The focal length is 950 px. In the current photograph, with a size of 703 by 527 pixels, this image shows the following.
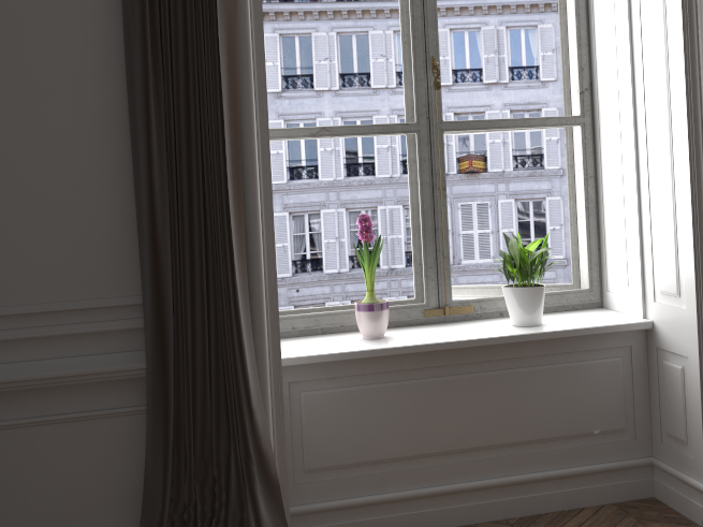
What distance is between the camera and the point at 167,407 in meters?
2.85

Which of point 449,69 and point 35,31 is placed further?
point 449,69

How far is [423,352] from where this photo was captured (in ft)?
11.5

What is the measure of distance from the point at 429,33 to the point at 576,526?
194 cm

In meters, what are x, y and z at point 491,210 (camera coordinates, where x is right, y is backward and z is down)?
(1.00, -6.80, -0.38)

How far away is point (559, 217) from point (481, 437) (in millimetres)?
3509

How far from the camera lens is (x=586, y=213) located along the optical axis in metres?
3.95

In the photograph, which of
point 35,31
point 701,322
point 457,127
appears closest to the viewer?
point 35,31

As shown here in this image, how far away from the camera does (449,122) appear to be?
12.4ft

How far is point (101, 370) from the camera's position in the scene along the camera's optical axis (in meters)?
2.88

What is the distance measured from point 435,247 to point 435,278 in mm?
125

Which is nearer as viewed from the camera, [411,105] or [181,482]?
[181,482]

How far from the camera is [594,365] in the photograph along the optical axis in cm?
367

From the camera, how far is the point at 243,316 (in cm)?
288

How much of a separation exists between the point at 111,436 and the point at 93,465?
0.10 m

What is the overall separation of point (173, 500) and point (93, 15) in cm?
147

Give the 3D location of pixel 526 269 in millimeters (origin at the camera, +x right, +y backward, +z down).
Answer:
(681, -3694, 24)

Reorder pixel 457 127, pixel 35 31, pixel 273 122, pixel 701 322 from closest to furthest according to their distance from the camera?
pixel 35 31 → pixel 701 322 → pixel 457 127 → pixel 273 122

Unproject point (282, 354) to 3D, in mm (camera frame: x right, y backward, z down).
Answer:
(-242, -3409, 319)

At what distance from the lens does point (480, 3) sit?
6.64 meters

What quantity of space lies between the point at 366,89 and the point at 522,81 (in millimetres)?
1129

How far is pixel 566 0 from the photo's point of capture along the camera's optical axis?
4012 mm
